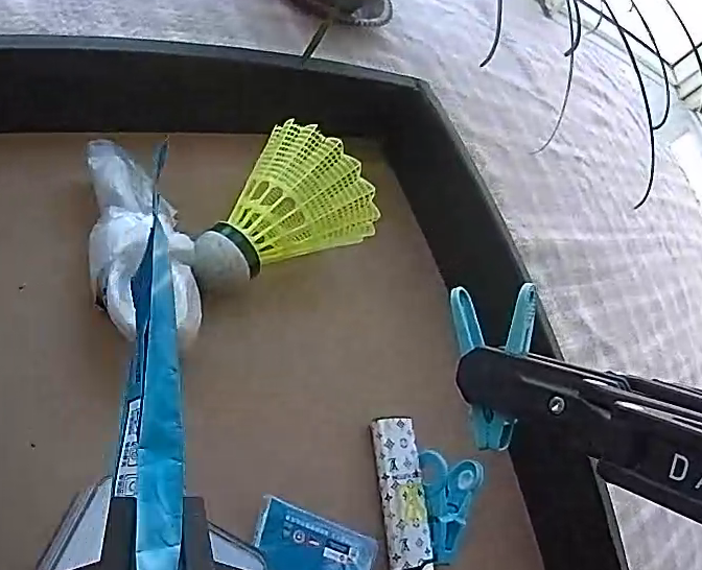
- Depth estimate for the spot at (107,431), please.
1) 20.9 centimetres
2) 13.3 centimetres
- 1)
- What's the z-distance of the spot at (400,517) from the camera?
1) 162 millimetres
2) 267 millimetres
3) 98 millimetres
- 2)
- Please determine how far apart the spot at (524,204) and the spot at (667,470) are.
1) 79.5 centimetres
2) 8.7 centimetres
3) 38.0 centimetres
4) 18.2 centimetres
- 3)
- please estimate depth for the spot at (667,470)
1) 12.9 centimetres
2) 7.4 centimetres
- 1)
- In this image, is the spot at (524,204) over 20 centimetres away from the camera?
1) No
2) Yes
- 2)
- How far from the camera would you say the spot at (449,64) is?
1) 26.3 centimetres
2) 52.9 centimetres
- 2)
